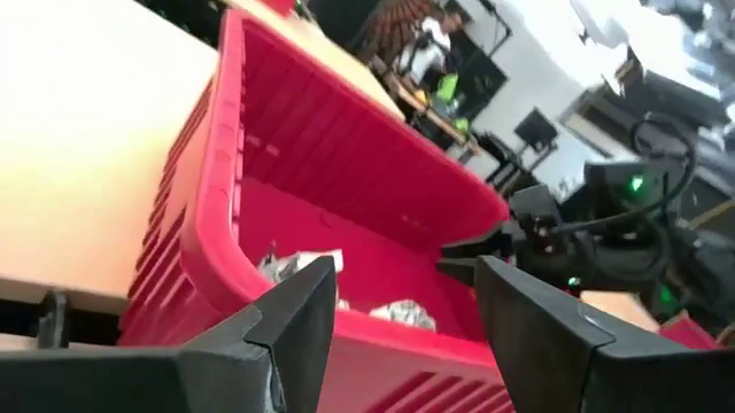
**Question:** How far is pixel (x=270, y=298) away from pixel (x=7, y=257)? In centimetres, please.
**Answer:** Somewhere around 32.8 cm.

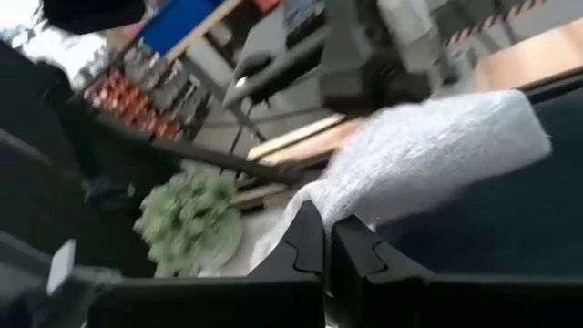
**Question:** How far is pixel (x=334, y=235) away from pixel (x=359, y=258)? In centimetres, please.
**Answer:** Somewhere around 1.6 cm.

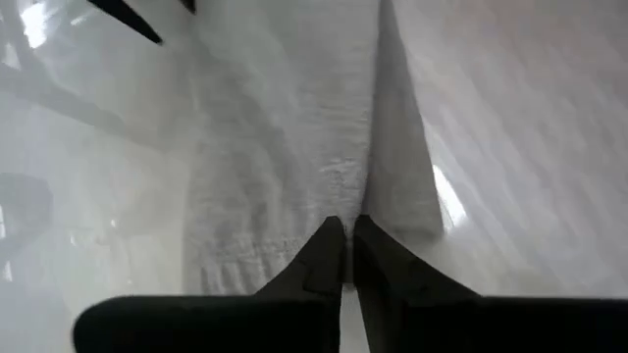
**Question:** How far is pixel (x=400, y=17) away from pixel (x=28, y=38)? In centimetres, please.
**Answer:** Somewhere around 28.1 cm.

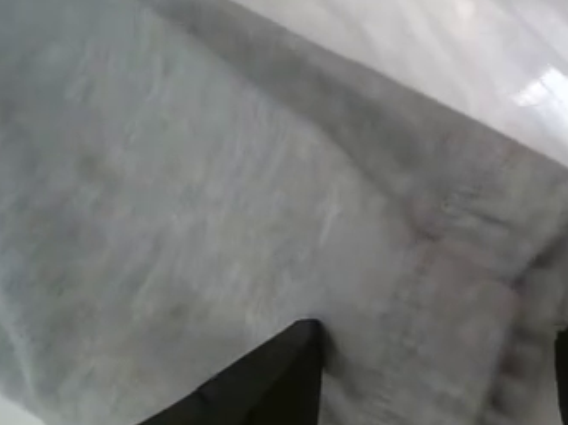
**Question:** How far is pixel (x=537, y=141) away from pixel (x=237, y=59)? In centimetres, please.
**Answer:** Somewhere around 6.4 cm.

